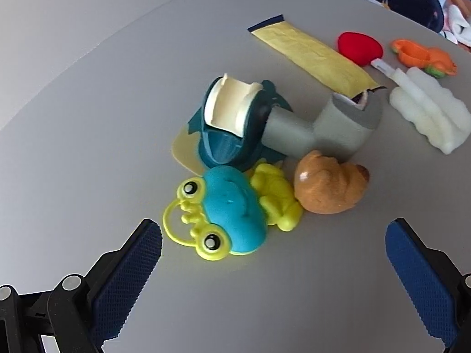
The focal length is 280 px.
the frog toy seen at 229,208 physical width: 5.3 centimeters
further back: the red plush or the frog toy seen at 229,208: the red plush
